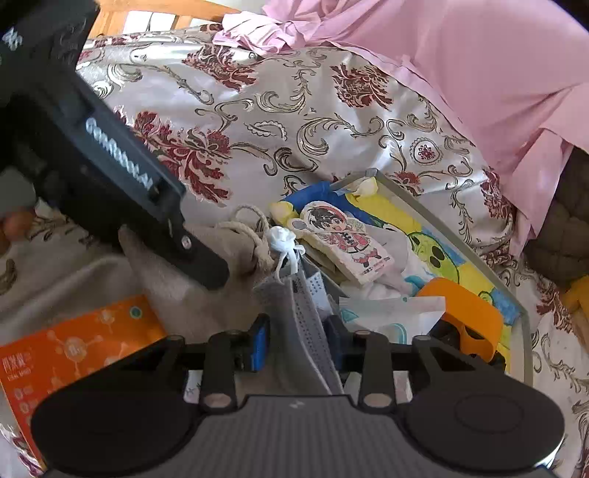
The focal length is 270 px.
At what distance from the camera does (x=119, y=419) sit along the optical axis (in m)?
0.04

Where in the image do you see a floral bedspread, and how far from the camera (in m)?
(294, 110), 0.405 m

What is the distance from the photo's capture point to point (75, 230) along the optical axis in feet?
0.47

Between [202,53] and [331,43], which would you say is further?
[331,43]

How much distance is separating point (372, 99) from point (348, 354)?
52.4 cm

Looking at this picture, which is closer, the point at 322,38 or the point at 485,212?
the point at 485,212

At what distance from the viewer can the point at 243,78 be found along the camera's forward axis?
0.41 metres

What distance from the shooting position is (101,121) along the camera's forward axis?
0.07 meters

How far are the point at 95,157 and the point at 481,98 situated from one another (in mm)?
963

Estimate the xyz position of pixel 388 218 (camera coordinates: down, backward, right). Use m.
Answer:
(-0.053, -0.378, 0.129)

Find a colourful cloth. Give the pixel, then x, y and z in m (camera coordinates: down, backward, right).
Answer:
[437, 253], at (-0.003, -0.368, 0.206)

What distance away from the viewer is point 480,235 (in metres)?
0.42

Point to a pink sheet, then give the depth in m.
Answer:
[478, 73], 0.577 m

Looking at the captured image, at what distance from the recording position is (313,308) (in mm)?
121

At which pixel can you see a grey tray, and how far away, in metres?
(428,218), 0.388 metres

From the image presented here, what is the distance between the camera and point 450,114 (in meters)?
0.53

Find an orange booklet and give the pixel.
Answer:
(66,353)

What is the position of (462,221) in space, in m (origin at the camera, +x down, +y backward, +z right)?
(-0.061, -0.417, 0.288)

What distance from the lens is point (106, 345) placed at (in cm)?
10.4

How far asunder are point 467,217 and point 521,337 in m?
0.23

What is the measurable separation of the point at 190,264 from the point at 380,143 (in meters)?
0.41

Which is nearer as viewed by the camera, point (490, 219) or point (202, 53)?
point (202, 53)
